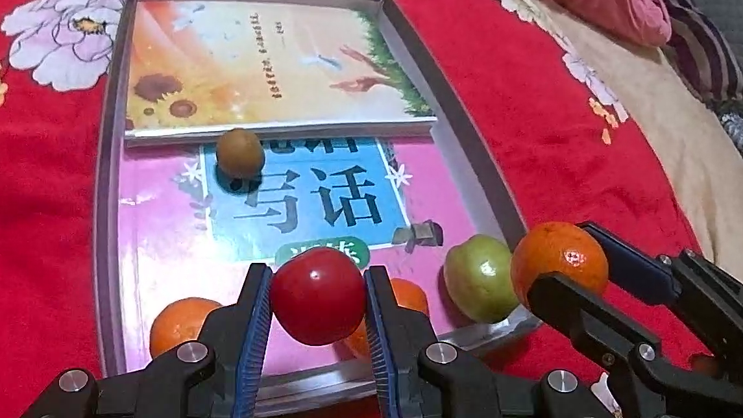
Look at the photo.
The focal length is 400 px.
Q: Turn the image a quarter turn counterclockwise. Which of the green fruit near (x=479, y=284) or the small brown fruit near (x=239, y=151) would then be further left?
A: the small brown fruit
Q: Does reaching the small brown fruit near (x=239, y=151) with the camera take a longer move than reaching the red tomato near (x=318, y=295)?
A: yes
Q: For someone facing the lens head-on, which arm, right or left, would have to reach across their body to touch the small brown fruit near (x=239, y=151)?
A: left
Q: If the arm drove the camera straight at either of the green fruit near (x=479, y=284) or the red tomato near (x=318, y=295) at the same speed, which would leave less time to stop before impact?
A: the red tomato
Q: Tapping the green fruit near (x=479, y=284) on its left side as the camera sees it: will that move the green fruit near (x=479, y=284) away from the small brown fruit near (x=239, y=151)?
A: yes
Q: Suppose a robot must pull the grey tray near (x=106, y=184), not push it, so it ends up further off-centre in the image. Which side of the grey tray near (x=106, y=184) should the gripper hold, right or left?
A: left
